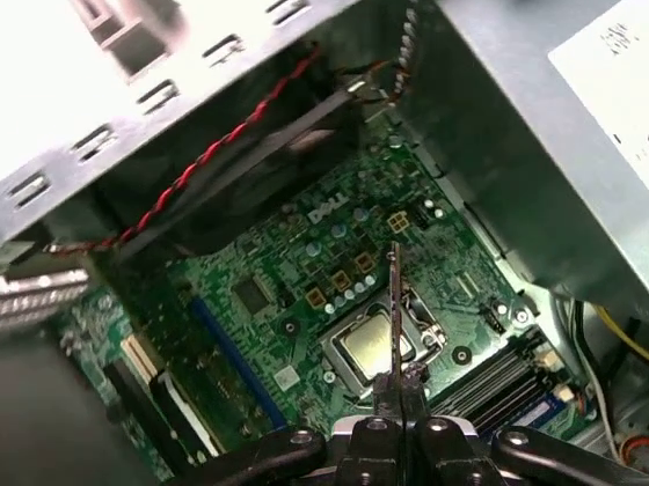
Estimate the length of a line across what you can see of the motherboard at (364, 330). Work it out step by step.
True size ≈ 24.5 cm
Edge pixels: (139, 446), (495, 264)
Apparent size = √((495 - 139)² + (446 - 264)²) = 400 px
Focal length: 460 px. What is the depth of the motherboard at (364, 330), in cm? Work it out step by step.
Depth = focal length × true size / apparent size = 460 × 24.5 / 400 = 28.2 cm
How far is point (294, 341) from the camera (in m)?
0.281
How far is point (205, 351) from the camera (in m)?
0.250
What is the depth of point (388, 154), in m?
0.287
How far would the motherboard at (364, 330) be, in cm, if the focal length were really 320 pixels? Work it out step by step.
Depth = focal length × true size / apparent size = 320 × 24.5 / 400 = 19.6 cm
